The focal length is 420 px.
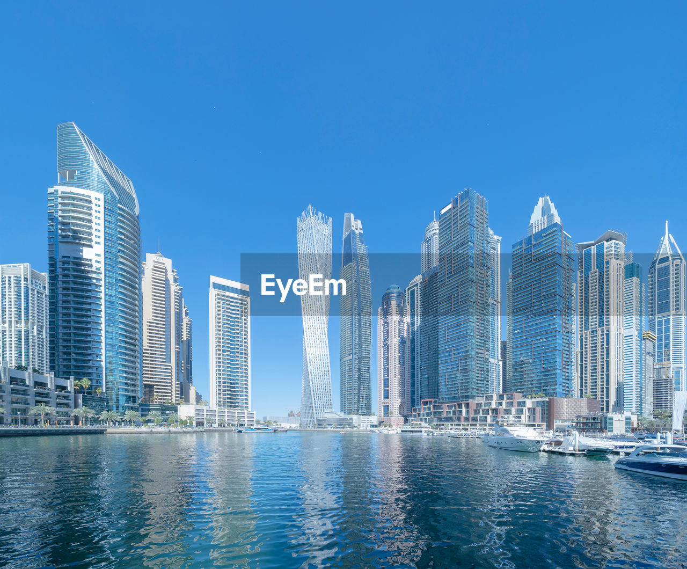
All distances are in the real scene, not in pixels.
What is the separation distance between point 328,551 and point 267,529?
6606mm

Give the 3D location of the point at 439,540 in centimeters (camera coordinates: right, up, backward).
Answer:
(651, -1741, -2861)

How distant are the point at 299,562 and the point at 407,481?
32.4m

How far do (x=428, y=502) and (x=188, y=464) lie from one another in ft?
137

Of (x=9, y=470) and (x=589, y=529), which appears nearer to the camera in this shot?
(x=589, y=529)

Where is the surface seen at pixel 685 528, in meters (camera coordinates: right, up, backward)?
(27.13, -19.37, -33.44)

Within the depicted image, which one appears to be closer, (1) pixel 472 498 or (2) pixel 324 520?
(2) pixel 324 520

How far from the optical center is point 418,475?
5966 centimetres

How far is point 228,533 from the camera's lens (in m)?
29.4

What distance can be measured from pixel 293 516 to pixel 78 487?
85.0 feet

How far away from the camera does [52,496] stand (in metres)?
40.1

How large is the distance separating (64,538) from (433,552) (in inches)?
942

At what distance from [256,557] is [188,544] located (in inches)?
199

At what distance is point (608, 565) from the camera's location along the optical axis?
2470cm

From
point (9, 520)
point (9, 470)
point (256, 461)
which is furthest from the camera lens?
point (256, 461)

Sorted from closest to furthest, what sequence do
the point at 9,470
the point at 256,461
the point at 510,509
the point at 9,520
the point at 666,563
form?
the point at 666,563
the point at 9,520
the point at 510,509
the point at 9,470
the point at 256,461

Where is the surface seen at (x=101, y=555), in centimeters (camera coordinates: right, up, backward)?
(-1412, -1582, -2459)

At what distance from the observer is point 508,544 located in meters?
28.0

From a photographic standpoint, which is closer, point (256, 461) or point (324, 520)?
point (324, 520)

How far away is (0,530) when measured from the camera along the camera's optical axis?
96.0ft

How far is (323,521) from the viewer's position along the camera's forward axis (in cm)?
3291

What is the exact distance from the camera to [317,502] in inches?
1569

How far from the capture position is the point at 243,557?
81.6 feet
